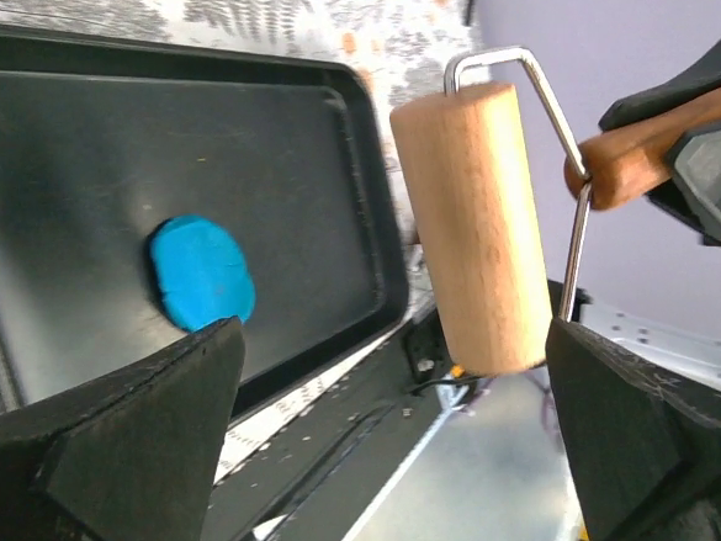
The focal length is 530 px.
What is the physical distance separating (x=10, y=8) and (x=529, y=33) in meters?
0.656

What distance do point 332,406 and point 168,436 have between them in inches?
14.19

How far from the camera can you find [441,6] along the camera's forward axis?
26.38 inches

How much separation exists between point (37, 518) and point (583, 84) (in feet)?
2.631

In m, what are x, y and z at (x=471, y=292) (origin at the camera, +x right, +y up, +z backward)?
(0.037, -0.007, -0.173)

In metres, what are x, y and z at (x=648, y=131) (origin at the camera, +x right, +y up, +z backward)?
(0.112, 0.054, -0.196)

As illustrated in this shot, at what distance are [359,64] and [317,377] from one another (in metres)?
0.303

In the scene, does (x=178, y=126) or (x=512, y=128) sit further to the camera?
(x=178, y=126)

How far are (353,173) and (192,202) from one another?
18.0 centimetres

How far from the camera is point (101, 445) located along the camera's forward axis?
3.24 inches

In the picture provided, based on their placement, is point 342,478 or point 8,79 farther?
point 342,478

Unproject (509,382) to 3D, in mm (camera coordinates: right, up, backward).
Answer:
(215, -161, -747)

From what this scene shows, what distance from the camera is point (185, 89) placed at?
364mm

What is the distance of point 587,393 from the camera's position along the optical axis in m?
0.114

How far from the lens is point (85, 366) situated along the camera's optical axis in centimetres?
30.2

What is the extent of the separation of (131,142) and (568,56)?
0.625m

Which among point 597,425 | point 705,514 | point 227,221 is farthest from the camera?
point 227,221

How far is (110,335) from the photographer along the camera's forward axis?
1.030 ft

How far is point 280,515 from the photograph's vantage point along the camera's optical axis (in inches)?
15.75

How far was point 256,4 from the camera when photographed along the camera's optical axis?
421mm

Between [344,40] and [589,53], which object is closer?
[344,40]

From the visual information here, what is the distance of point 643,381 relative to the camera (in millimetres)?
92

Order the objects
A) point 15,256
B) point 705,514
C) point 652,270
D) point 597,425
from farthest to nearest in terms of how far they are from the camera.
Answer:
1. point 652,270
2. point 15,256
3. point 597,425
4. point 705,514
